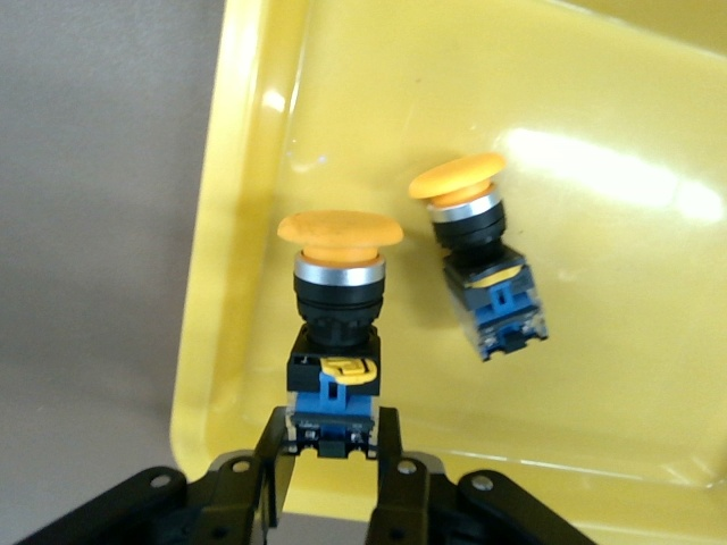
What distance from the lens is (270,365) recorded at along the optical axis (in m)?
0.21

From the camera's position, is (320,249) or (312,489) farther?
(312,489)

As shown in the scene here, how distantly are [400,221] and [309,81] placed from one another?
2.75 inches

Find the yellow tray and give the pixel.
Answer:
(615,375)

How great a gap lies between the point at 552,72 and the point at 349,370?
150mm

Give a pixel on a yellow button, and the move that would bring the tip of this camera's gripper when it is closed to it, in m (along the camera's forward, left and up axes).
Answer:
(335, 295), offset (-0.031, -0.002, 0.053)

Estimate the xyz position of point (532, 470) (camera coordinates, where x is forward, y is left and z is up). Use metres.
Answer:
(0.241, -0.092, -0.109)

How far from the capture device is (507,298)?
0.576 feet

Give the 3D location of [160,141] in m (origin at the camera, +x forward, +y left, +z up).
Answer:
(0.181, 0.085, 0.055)

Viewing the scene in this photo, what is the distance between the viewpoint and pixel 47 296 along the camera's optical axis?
19.5 cm

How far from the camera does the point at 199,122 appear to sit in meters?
0.18

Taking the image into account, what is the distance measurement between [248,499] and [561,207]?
175 mm

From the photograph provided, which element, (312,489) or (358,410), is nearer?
(358,410)

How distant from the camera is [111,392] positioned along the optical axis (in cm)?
21.1

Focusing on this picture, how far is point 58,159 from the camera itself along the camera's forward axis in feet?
0.59

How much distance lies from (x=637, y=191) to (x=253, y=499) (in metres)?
0.20

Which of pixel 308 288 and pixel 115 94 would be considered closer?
pixel 308 288

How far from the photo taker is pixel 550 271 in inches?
8.28

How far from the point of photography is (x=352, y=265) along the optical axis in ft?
0.43
